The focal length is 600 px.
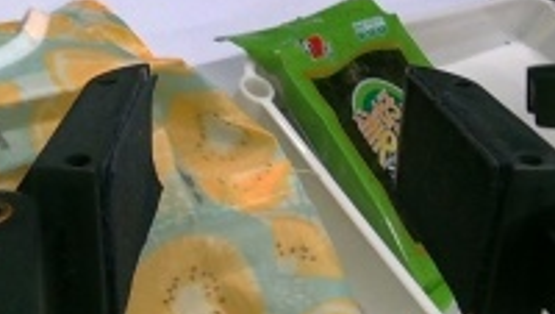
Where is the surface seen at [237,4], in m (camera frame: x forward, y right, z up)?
(0.376, -0.026, 0.097)

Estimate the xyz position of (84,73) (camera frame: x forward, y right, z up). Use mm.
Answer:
(190, -62, 27)

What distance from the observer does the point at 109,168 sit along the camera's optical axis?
0.08 metres

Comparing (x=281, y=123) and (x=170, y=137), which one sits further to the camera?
(x=281, y=123)

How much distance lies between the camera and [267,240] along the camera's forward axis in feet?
0.66

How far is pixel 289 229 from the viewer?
8.15 inches

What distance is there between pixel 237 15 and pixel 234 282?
0.21 m

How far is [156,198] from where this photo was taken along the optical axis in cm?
11.4

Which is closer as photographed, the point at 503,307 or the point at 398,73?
the point at 503,307

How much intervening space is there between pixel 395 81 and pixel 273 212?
0.13m

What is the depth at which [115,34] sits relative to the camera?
0.29 m

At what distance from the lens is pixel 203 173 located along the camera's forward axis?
0.713 feet

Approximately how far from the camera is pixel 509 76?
447 mm

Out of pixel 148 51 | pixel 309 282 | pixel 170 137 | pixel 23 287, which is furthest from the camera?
pixel 148 51

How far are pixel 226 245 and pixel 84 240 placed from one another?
11.8 cm

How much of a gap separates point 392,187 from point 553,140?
19.1cm

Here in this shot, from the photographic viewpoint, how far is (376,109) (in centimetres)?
29.3

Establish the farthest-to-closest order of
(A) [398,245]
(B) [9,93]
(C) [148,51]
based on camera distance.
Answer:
(C) [148,51] → (A) [398,245] → (B) [9,93]

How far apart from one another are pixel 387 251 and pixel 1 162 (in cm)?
14.4

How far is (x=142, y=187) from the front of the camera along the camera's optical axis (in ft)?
0.32

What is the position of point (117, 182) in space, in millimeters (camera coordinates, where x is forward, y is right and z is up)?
(80, -21, -3)

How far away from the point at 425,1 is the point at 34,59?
1.214 feet
